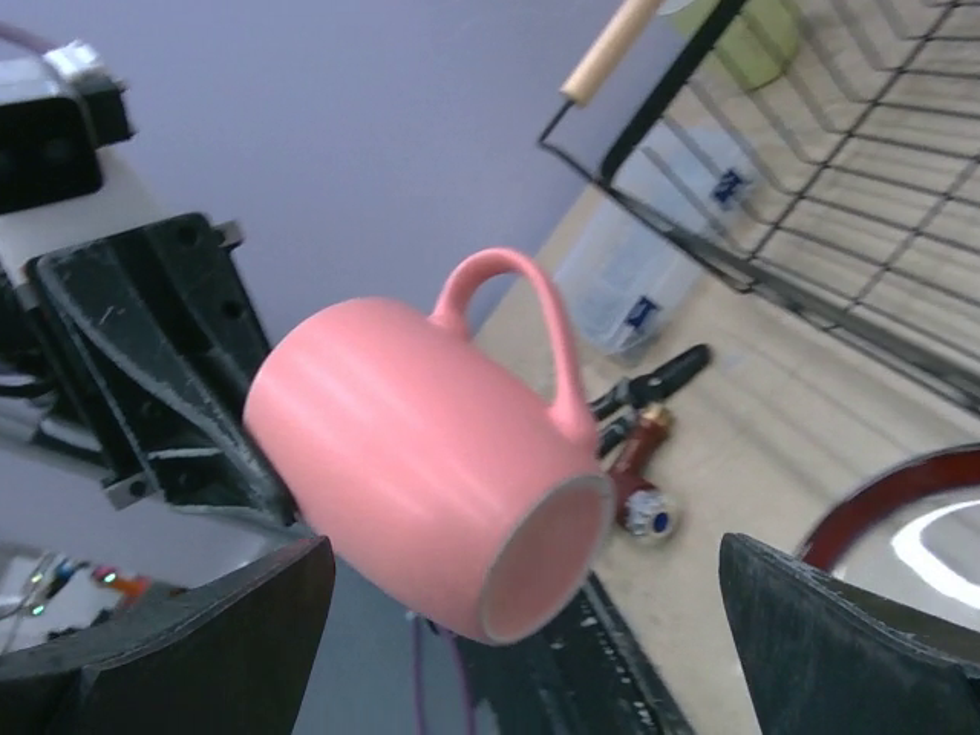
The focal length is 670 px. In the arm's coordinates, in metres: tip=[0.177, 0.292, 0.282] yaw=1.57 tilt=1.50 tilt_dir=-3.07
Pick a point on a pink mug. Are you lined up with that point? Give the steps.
Pink mug: at (440, 467)
Spot straight below the gripper: below the picture
Gap right in the picture: about -0.025 m
Gap up in the picture: about 0.028 m
Picture right, in the arm's axes = (cos(yaw), sin(yaw)) = (cos(1.57), sin(1.57)) = (0.001, 1.000)
Picture up, in the arm's axes = (-sin(yaw), cos(yaw)) = (-1.000, 0.001)
Move = gap right * picture right + gap up * picture up = -0.025 * (0.001, 1.000) + 0.028 * (-1.000, 0.001) = (-0.028, -0.025) m
Target = tip + move = (0.177, 0.292) + (-0.028, -0.025) = (0.149, 0.267) m
Distance to move = sqrt((-0.028)^2 + (-0.025)^2) = 0.038 m
Lined up (within 0.02 m)? 0.038 >= 0.02, so no
